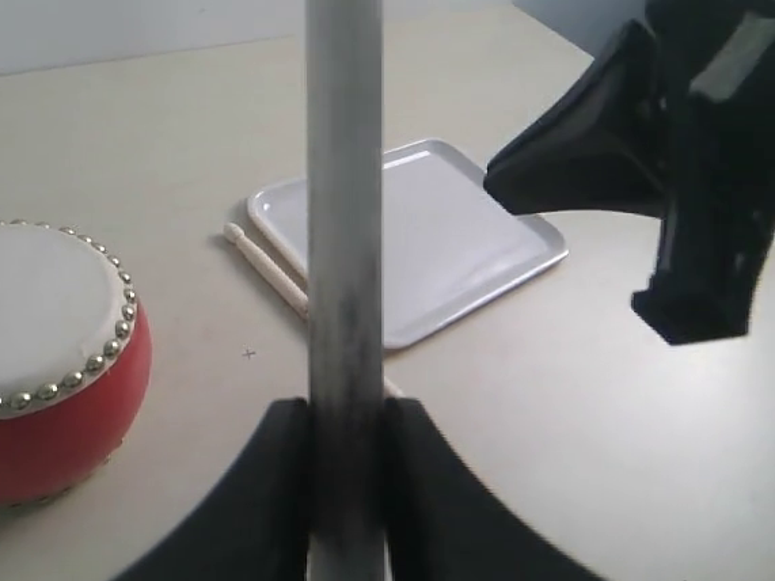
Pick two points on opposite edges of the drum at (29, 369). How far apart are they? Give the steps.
Real size ~ 14.2 cm
Endpoints: (29, 224), (29, 501)
Size in pixels = 501 - 224 = 277 px
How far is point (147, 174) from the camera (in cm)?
57.8
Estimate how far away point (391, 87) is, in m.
0.778
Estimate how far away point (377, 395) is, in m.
0.108
